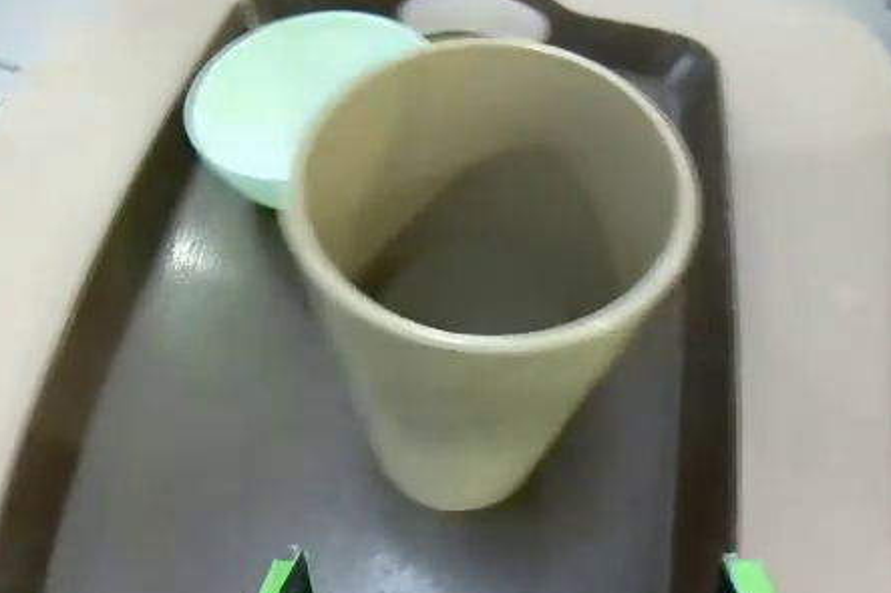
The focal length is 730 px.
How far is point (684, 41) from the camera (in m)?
0.391
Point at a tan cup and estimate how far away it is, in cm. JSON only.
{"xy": [493, 218], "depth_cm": 22.6}
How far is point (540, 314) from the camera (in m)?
0.261
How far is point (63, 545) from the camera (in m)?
0.258
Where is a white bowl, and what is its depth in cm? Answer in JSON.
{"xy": [252, 103], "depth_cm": 34.1}
